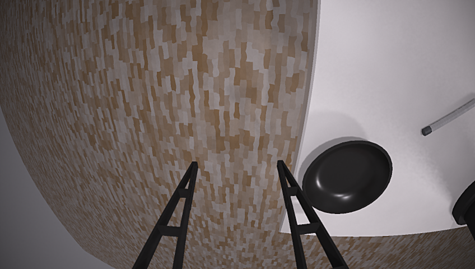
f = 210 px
If you want to line up with the bowl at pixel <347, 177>, is it a left or a right move?
right
Is the TCP nearer the pencil or the spot at pixel <338, 38>?
spot at pixel <338, 38>
how far forward along the gripper's axis is the bowl relative to the finger tips
In centimetres, please. Digits only.
0.8
What depth would a depth sensor at the camera report for the spot at pixel <343, 176>, in centimetres? Digits only.
18.0
Say the depth of the spot at pixel <355, 83>. In centimetres, please. Digits only.
14.1
Side of the spot at pixel <355, 83> with respect to the end effector: left or right?
right
